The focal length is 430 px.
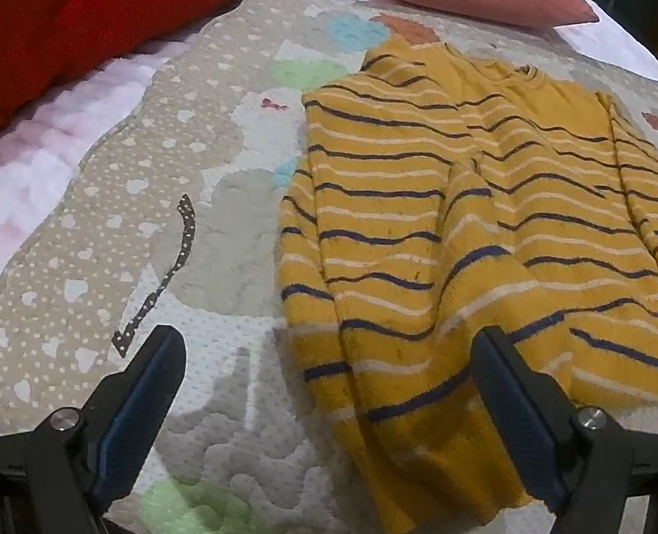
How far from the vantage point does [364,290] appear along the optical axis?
0.217 metres

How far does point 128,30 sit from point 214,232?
0.296 m

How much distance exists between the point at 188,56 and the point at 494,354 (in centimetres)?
42.1

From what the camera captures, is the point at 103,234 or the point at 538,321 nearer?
the point at 538,321

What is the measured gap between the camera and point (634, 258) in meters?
0.238

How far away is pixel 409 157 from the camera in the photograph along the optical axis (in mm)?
306

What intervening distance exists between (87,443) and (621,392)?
0.737 ft

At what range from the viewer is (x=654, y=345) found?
7.19 inches

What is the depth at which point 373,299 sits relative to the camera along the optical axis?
211 mm

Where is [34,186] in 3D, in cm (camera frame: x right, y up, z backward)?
(-23.3, 5.6, -27.2)

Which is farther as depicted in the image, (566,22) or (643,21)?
(643,21)

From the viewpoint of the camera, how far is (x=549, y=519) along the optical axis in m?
0.165

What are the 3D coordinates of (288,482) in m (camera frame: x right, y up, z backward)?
(-0.017, -0.096, -0.170)

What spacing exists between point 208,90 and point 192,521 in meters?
0.339

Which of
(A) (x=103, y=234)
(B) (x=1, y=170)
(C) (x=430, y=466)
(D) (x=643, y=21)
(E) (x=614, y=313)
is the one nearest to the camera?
(C) (x=430, y=466)

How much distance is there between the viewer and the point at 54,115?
32.9 cm

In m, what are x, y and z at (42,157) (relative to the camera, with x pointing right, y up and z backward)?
(-0.245, 0.086, -0.293)

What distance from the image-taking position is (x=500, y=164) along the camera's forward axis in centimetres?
32.1

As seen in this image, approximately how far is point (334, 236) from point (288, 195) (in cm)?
4.5

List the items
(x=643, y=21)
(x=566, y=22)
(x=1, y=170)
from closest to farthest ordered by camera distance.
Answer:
(x=1, y=170), (x=566, y=22), (x=643, y=21)

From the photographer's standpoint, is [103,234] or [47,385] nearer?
[47,385]

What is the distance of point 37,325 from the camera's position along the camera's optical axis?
0.192 m

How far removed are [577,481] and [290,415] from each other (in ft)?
0.461
